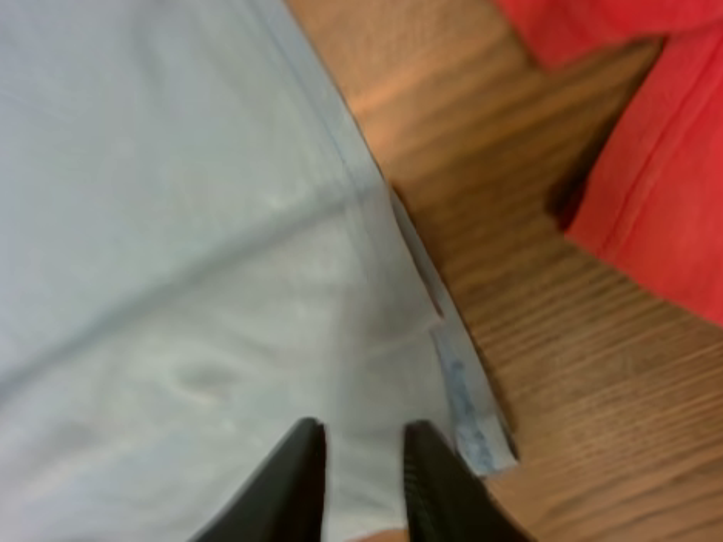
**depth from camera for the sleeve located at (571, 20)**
Roughly 0.131 m from the viewpoint.

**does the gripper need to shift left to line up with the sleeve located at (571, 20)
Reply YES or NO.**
NO.

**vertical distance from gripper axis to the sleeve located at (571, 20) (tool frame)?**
About 0.075 m up.

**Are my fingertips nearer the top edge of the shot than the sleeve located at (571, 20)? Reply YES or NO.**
NO.

